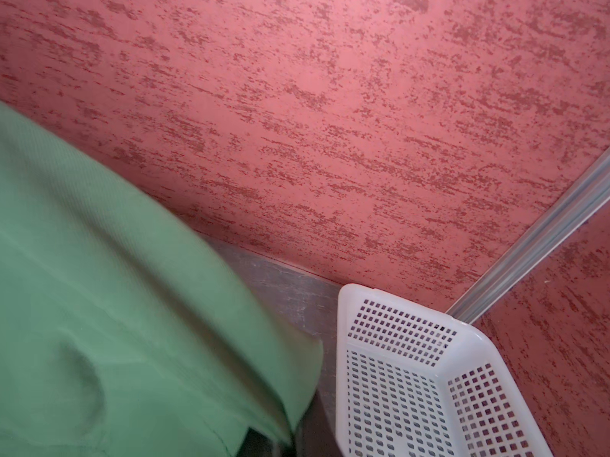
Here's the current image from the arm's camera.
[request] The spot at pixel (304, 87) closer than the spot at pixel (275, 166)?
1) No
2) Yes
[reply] 2
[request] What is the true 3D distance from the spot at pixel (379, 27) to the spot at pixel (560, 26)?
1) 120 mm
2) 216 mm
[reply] 2
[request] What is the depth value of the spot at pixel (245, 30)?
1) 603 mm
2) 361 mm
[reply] 2
